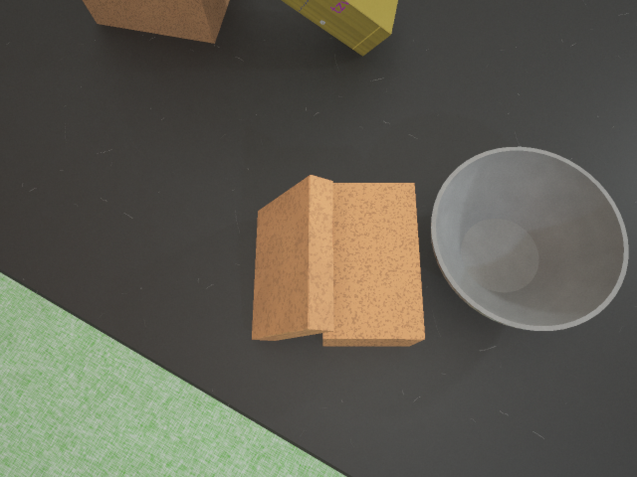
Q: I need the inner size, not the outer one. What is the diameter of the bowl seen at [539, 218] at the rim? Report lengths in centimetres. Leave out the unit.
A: 11
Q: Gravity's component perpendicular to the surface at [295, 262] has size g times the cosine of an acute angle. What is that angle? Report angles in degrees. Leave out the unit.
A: 56
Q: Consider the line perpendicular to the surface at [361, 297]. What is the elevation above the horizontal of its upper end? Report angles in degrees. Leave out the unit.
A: 90
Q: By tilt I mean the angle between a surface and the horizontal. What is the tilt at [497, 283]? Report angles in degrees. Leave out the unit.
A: 0
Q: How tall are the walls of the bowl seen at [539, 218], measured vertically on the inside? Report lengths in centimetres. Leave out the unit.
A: 5
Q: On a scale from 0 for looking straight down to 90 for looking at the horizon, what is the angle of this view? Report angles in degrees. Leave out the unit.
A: 18
